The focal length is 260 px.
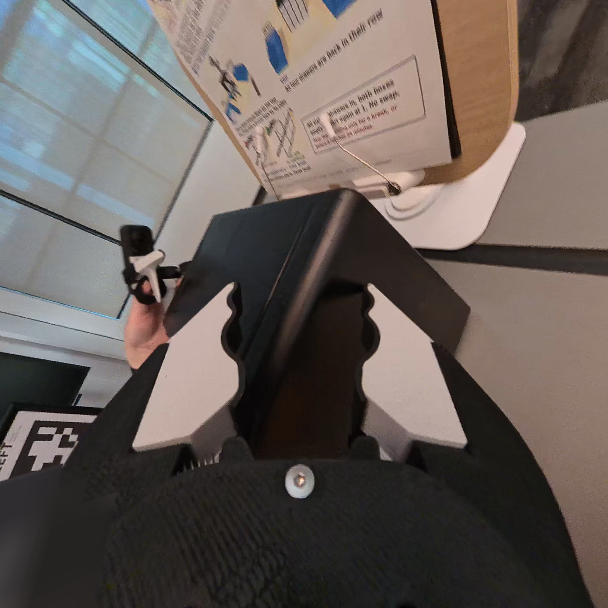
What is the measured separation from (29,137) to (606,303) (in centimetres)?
326.7

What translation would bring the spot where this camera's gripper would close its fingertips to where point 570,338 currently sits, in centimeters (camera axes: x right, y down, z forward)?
(22.0, 4.1, 5.6)

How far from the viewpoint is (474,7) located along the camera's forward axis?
0.126 m

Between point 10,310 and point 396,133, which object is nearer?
point 396,133

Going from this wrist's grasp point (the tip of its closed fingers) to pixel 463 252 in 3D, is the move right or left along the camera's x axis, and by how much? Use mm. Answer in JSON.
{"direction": "right", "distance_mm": 188}

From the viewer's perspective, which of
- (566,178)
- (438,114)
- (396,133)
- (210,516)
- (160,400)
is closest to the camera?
(210,516)

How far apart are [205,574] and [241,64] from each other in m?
0.348

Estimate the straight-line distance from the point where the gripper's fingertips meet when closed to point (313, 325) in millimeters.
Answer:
30

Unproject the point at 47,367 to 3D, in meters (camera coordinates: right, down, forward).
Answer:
(-1.170, 0.288, 1.164)

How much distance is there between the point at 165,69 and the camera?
2353 millimetres

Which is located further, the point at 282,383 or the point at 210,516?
the point at 282,383

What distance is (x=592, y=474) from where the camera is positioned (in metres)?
0.177

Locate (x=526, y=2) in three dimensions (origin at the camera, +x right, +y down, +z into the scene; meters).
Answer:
(1.069, -1.448, 1.226)

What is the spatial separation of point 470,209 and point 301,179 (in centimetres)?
20.8

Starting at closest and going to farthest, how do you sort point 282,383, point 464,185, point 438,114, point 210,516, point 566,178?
1. point 210,516
2. point 282,383
3. point 438,114
4. point 566,178
5. point 464,185

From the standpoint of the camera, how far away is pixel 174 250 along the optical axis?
8.798 feet

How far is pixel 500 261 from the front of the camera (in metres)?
0.266

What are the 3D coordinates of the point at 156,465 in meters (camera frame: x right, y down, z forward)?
(-0.033, 0.036, 0.056)

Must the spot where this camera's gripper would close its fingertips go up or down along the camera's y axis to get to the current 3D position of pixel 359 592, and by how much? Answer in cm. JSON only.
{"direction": "down", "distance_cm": 5.6}

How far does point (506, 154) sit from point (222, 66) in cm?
33.2

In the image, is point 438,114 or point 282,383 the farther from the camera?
point 438,114

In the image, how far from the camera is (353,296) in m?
0.151

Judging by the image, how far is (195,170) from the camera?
103.27 inches

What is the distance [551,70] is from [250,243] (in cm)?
159.6

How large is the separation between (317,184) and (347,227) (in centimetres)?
19.1

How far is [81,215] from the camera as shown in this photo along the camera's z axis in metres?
2.267

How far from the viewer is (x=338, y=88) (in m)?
0.202
